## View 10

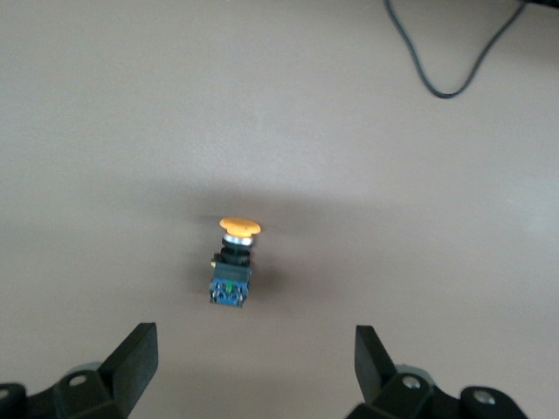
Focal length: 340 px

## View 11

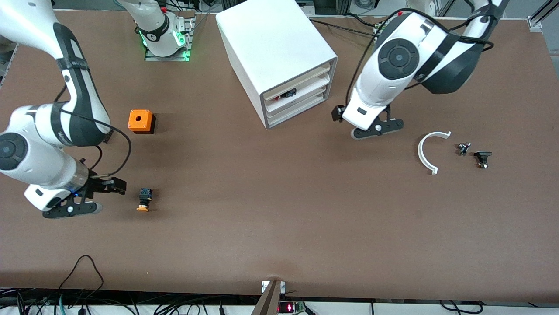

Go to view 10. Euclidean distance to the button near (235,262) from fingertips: 6 inches
